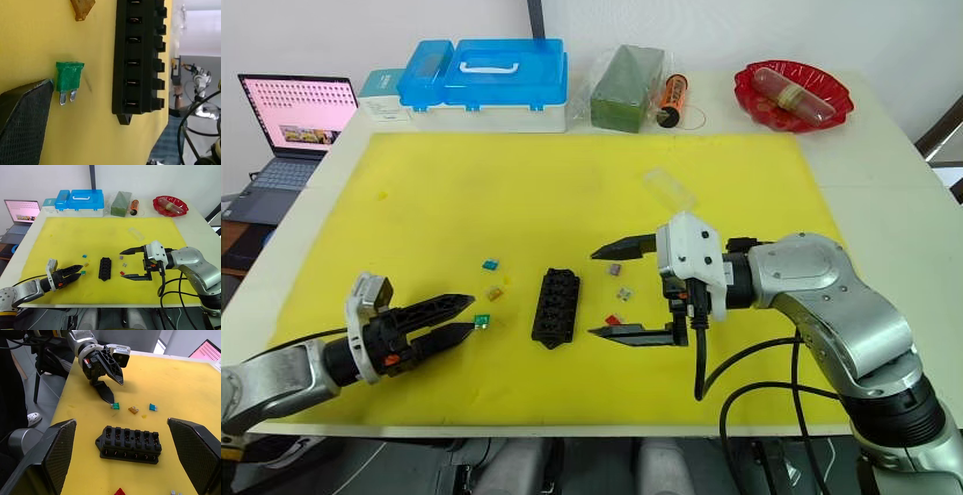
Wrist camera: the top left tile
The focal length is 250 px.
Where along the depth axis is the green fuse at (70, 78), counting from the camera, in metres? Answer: 0.113 metres
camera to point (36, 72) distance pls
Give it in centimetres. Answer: 9.5 centimetres
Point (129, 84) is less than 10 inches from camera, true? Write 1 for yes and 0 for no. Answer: 1
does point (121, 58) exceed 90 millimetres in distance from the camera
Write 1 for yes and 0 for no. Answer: 1
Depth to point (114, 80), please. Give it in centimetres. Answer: 18.2 centimetres
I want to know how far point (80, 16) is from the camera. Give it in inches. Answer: 4.7 inches
